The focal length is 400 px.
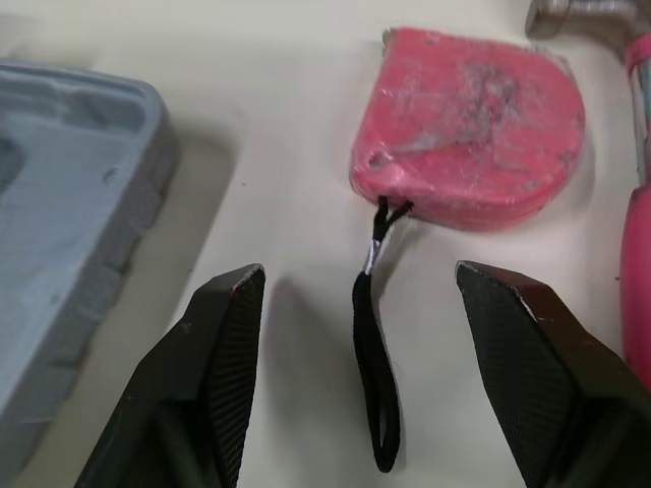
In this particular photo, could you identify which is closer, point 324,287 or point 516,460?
point 516,460

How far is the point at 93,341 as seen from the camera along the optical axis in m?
0.103

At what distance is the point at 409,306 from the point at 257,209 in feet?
0.174

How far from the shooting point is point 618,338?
97 mm

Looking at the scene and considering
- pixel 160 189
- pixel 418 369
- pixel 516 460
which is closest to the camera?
pixel 516 460

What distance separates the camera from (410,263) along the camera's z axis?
0.109m

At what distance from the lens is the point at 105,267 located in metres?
0.104

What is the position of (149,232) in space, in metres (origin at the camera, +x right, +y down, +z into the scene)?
(-0.053, -0.004, 0.118)

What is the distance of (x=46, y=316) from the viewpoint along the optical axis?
0.090 meters

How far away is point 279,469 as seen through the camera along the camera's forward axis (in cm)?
9.2

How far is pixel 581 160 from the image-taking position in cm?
11.6

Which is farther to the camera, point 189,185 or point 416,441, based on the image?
point 189,185

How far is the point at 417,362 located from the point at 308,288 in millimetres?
34

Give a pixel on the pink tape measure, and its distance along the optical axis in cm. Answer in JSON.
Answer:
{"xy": [470, 122], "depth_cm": 11.4}

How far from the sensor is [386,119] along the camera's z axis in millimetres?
116

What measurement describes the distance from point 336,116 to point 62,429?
4.57 inches

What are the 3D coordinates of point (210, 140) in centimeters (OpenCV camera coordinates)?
(-3.9, -3.5, 13.2)

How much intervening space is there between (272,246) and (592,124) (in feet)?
0.342
